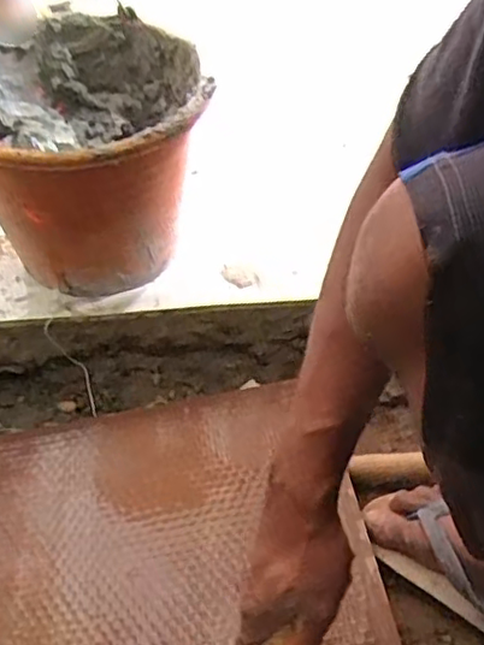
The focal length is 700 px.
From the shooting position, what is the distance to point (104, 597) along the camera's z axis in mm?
607

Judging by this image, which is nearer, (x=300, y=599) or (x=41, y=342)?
(x=300, y=599)

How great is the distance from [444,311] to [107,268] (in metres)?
0.523

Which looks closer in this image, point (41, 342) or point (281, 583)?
point (281, 583)

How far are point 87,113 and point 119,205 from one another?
0.675ft

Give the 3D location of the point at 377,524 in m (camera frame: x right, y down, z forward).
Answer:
(0.129, 0.191, 0.640)

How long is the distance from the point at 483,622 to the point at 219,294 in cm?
42.7

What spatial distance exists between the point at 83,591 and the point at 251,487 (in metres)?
0.184

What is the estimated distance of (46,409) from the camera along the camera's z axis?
2.691 feet

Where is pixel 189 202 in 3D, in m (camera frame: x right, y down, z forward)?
(-0.057, -0.127, 0.794)

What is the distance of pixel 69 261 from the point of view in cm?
74.1

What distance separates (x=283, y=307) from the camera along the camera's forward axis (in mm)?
779

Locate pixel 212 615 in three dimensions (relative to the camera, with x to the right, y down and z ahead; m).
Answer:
(-0.026, 0.254, 0.575)

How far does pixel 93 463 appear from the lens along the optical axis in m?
0.722

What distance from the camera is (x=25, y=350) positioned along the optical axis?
78.6cm

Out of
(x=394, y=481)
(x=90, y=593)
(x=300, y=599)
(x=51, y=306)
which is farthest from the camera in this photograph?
(x=51, y=306)

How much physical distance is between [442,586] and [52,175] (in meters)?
0.501

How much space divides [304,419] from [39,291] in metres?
0.440

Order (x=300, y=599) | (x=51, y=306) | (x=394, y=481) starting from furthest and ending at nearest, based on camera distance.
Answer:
(x=51, y=306) → (x=394, y=481) → (x=300, y=599)

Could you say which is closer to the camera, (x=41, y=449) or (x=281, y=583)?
(x=281, y=583)

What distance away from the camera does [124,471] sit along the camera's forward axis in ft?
2.332

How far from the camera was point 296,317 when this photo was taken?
787 mm

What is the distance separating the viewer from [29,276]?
795 mm
